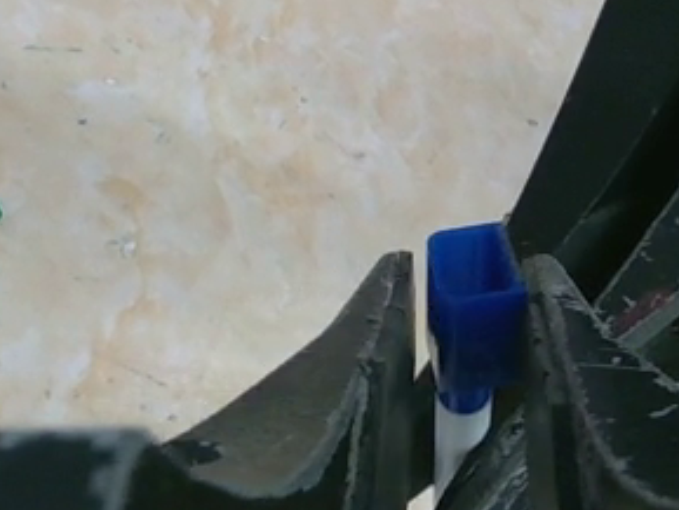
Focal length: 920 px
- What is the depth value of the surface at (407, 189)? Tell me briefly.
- Roughly 47.3 centimetres.
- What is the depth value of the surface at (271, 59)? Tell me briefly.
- Roughly 47.3 centimetres.
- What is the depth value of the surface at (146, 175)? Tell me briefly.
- Roughly 42.3 centimetres.
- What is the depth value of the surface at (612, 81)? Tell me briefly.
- Roughly 16.4 centimetres.
